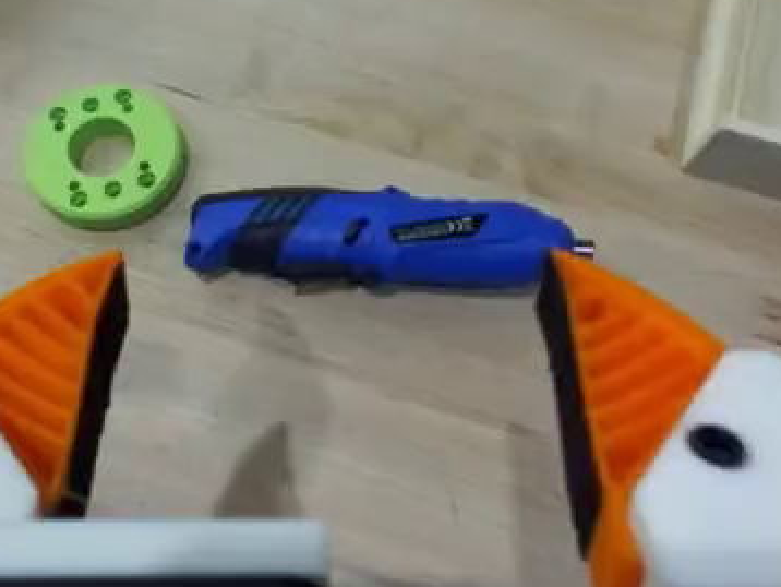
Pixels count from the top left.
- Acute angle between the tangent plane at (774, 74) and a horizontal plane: 66 degrees
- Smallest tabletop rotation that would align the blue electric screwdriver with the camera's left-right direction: 2 degrees
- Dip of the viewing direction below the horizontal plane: 71 degrees
